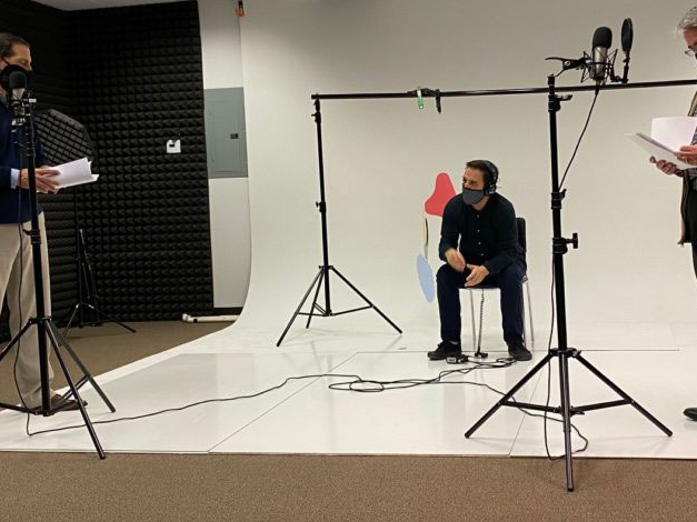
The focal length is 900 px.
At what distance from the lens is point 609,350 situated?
5.16 m

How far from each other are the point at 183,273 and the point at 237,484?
15.8 feet

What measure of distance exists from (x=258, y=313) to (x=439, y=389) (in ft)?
10.1

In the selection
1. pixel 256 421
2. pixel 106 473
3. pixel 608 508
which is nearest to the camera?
pixel 608 508

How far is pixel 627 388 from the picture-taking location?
4108 millimetres

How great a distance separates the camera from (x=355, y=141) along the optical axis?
7.15m

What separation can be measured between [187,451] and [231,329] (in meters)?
3.39

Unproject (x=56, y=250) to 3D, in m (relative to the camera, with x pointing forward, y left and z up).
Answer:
(7.34, 2.32, 0.09)

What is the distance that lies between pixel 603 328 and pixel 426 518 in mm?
3802

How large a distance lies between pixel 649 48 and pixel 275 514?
5.10 m

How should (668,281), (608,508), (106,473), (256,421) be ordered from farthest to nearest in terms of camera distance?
(668,281)
(256,421)
(106,473)
(608,508)

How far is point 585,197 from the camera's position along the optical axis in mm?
6655

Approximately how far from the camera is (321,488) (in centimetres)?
289

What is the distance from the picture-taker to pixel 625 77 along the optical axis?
318 cm

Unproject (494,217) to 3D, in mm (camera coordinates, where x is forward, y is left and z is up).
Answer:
(5059, -829, 250)

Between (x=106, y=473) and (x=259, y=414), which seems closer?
(x=106, y=473)

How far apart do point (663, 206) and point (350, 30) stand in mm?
2798

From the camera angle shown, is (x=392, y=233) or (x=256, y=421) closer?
(x=256, y=421)

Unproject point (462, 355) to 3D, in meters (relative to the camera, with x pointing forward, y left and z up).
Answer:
(5.03, -0.64, -0.53)

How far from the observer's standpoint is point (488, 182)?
4916mm

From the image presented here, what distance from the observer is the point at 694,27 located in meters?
2.96

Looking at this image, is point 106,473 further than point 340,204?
No

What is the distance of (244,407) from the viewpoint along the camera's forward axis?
4.12m
